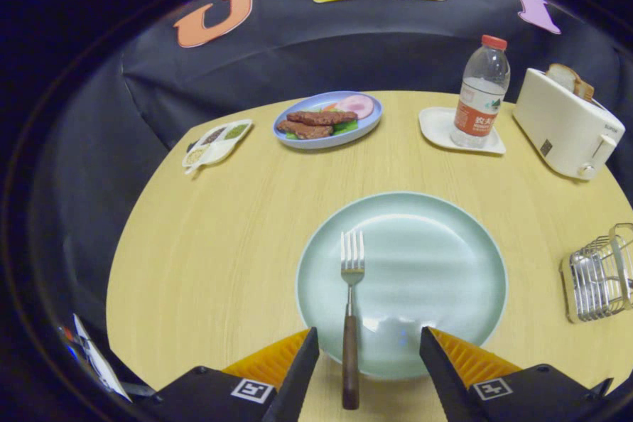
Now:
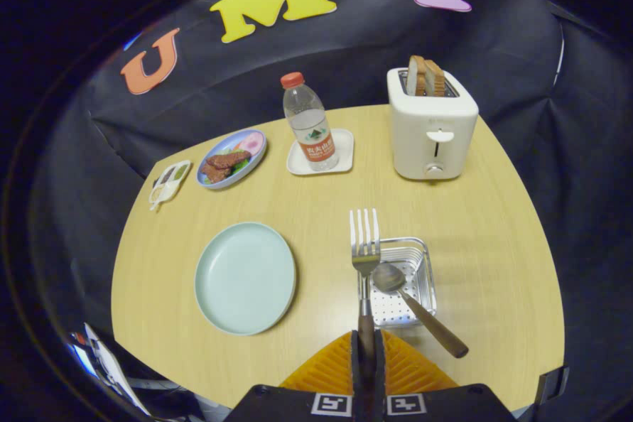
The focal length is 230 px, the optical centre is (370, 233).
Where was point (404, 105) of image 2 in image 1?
[583, 106]
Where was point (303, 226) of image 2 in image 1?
[477, 210]
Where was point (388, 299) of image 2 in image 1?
[579, 296]
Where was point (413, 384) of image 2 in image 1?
on the gripper
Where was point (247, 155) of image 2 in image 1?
[355, 116]
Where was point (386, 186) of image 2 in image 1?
[543, 178]
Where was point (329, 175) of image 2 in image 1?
[480, 155]
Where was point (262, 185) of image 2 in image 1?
[391, 152]
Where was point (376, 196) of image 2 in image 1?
[539, 187]
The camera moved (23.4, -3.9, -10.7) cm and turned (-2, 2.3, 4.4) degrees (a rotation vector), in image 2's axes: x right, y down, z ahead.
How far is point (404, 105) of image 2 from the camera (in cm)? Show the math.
In image 1: (583, 106)
Lens distortion: too large to triangulate
Depth ≈ 25.6 cm
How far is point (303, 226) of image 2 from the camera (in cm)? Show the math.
In image 1: (477, 210)
Lens distortion: too large to triangulate
Depth ≈ 37.6 cm
